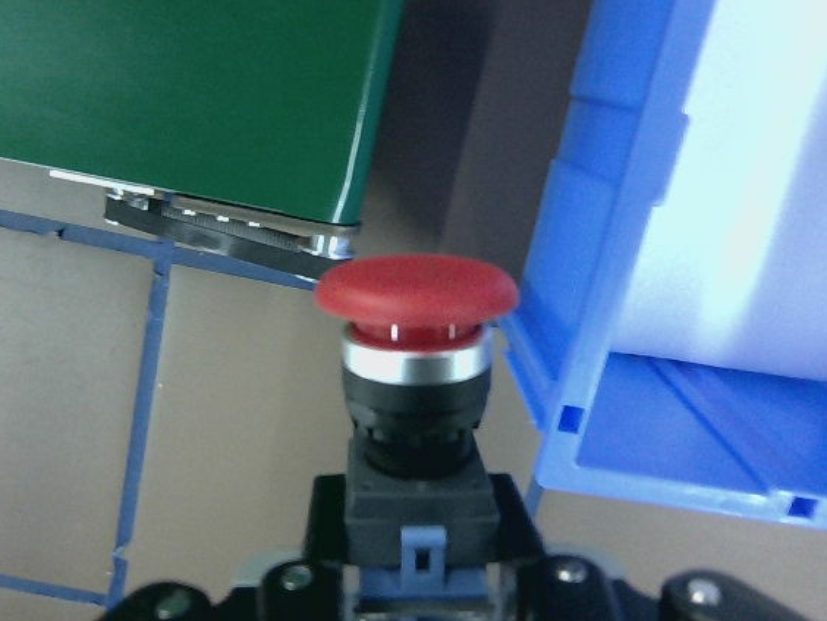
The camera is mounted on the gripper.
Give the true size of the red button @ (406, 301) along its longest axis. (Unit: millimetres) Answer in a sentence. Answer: A ruler laid along the red button @ (406, 301) would read about 41mm.
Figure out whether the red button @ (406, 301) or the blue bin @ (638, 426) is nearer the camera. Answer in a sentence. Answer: Between the red button @ (406, 301) and the blue bin @ (638, 426), the nearer to the camera turns out to be the red button.
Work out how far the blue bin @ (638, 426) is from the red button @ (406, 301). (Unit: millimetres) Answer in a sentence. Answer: The red button @ (406, 301) lies at a distance from the blue bin @ (638, 426) of about 201mm.
